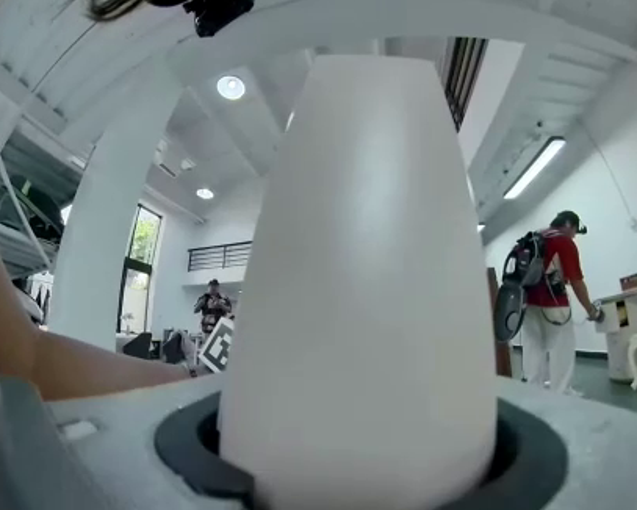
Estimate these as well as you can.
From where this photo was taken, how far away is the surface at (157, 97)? I'd estimate 119.3 centimetres.
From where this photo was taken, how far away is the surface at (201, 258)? I'd estimate 835.7 centimetres.
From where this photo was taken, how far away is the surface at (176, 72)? I'd estimate 126.8 centimetres.
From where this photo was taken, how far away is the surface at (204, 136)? I'd estimate 644.4 centimetres.
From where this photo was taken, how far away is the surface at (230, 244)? I'd estimate 818.1 centimetres.
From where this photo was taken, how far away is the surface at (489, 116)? I'd estimate 156.0 centimetres.
